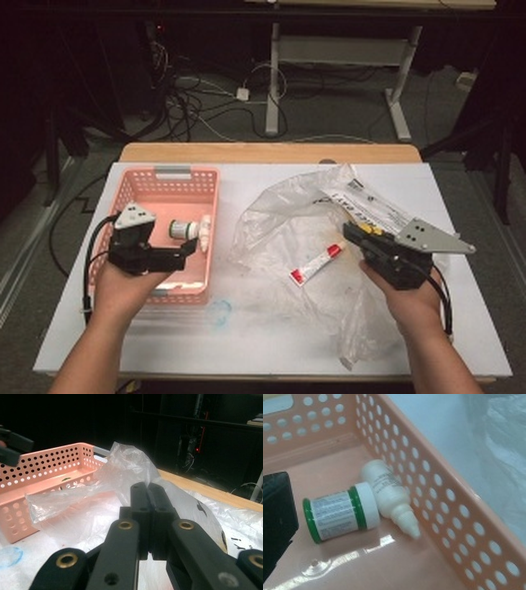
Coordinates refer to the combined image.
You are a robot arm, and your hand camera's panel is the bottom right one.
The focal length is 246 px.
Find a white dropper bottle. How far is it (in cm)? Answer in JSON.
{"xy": [392, 498], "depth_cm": 20.9}
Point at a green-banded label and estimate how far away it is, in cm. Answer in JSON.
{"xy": [340, 511], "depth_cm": 19.2}
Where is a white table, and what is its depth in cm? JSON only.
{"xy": [437, 394], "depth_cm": 35.4}
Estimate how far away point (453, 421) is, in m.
0.319
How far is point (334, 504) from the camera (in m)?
0.193
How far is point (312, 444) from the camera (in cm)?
27.2
